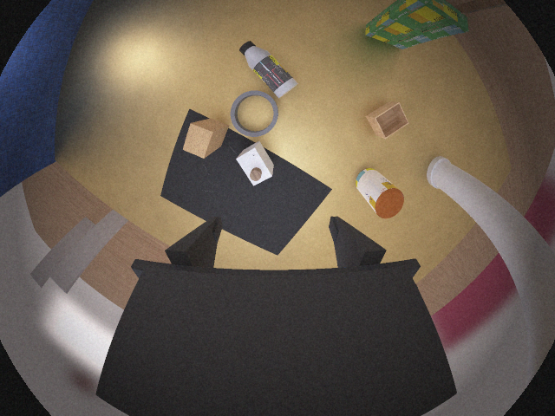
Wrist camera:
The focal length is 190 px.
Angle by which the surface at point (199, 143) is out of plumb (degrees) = 90°
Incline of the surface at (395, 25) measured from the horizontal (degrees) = 90°
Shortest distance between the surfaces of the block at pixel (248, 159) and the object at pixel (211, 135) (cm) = 5 centimeters
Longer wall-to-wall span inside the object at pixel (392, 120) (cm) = 7 centimeters
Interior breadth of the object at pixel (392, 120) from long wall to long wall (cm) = 5 centimeters
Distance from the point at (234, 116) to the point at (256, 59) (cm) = 12 centimeters
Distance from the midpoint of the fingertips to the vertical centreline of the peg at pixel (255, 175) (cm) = 7 centimeters
